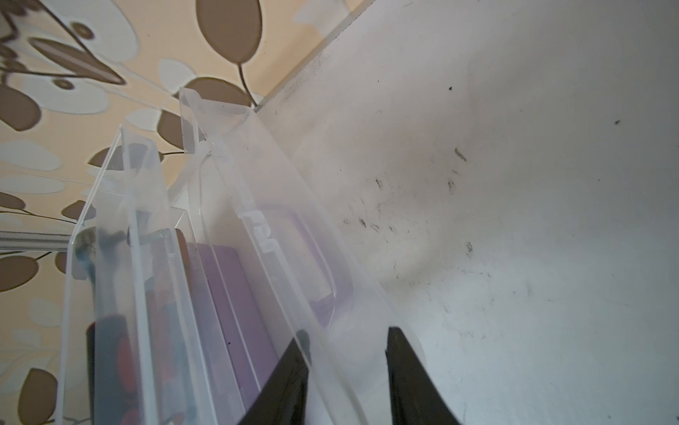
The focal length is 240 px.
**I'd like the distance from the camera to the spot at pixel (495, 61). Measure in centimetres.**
Roughly 18.2 cm

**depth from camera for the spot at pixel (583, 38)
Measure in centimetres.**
Roughly 15.4 cm

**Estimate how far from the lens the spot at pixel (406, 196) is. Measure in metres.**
Roughly 0.204 m

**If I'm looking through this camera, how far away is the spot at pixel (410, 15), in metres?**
Roughly 0.232 m

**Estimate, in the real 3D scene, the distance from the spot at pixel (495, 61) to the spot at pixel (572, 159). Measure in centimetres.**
Roughly 8.8 cm

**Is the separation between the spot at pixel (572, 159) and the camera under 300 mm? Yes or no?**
Yes

